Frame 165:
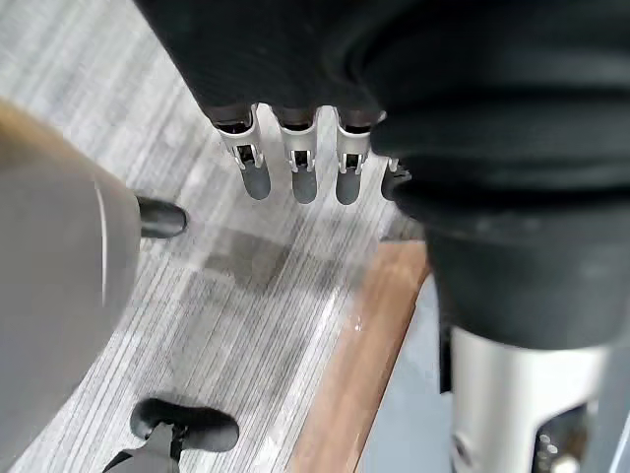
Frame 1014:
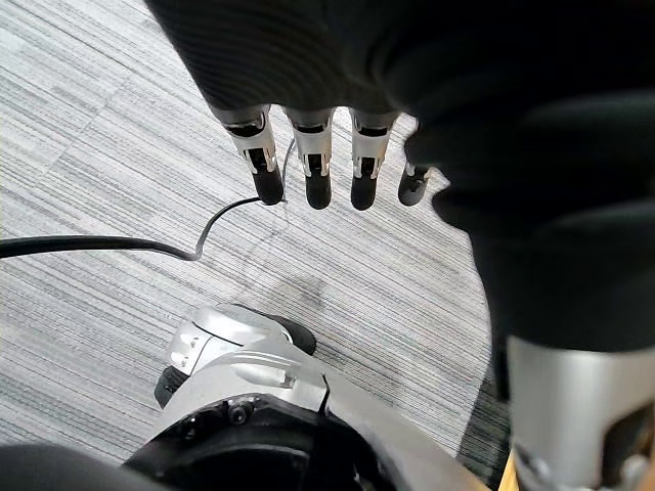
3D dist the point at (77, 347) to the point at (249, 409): 56.0 centimetres
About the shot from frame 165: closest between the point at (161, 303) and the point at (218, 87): The point at (218, 87)
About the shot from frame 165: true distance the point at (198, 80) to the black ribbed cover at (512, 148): 8.2 centimetres
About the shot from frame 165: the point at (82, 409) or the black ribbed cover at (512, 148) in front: The black ribbed cover at (512, 148)
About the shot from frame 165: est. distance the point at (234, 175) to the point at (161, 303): 26.2 centimetres
